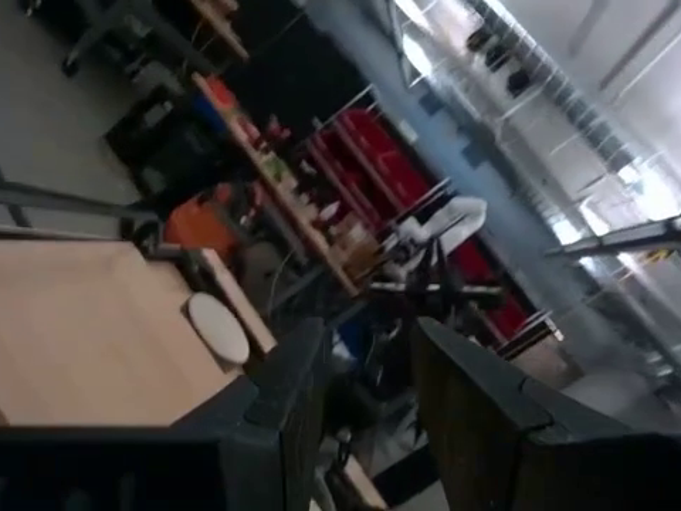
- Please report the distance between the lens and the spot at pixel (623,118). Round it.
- ~3.3 metres
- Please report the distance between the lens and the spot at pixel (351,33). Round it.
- ~4.6 metres
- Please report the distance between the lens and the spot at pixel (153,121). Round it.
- ~3.1 metres
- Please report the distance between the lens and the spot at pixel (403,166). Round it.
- ~4.2 metres
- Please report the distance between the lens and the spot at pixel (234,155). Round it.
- ~3.2 metres
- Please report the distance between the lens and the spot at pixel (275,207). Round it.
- ~3.1 metres
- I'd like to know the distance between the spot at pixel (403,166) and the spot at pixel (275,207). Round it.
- ~1.5 metres
